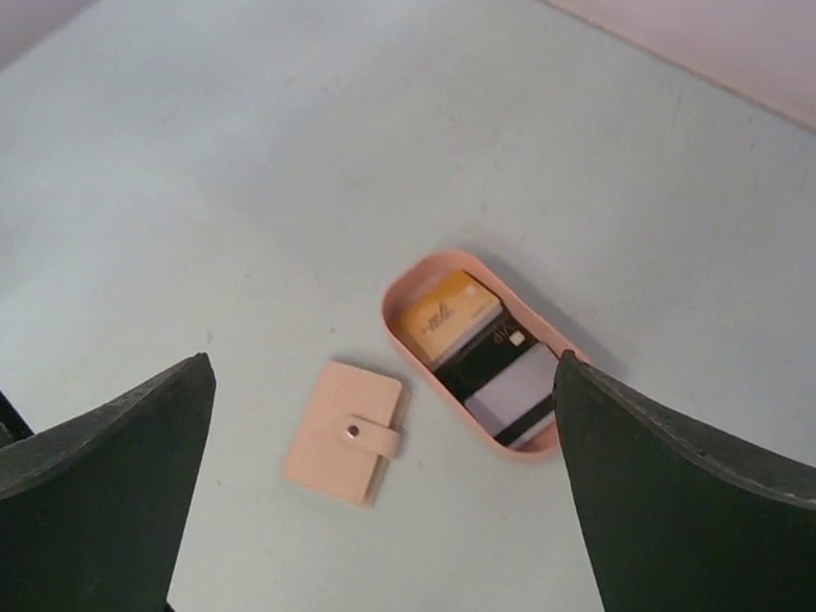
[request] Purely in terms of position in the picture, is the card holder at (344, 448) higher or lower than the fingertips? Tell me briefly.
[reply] The card holder at (344, 448) is lower in the picture.
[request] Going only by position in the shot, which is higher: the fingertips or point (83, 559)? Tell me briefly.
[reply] The fingertips are higher in the shot.
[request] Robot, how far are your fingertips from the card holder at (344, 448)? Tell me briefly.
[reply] 35 centimeters in a straight line.
